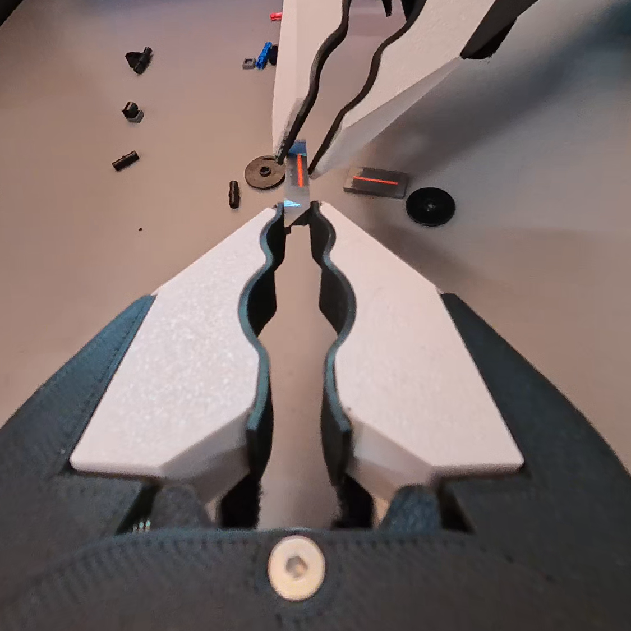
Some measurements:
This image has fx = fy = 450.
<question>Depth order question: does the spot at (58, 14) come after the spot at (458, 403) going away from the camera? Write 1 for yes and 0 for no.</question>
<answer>1</answer>
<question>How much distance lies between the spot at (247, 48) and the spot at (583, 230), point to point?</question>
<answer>Measured point to point, the spot at (247, 48) and the spot at (583, 230) are 243 mm apart.</answer>
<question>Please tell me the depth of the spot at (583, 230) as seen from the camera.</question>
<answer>The depth of the spot at (583, 230) is 214 mm.</answer>
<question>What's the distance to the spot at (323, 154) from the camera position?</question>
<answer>The distance between the camera and the spot at (323, 154) comes out to 155 mm.</answer>
